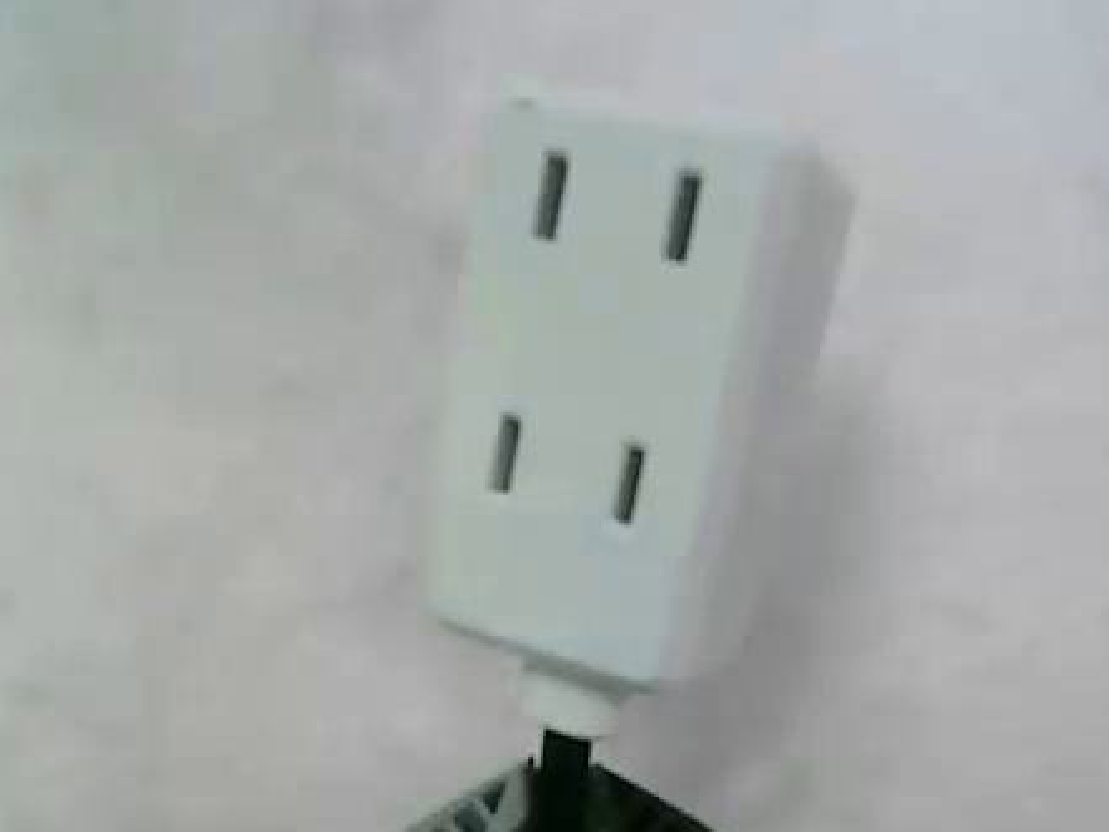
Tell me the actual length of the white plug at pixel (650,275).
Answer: 2.8 in.
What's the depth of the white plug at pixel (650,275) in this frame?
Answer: 4.6 in.
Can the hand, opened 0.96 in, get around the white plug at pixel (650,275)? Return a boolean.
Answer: False
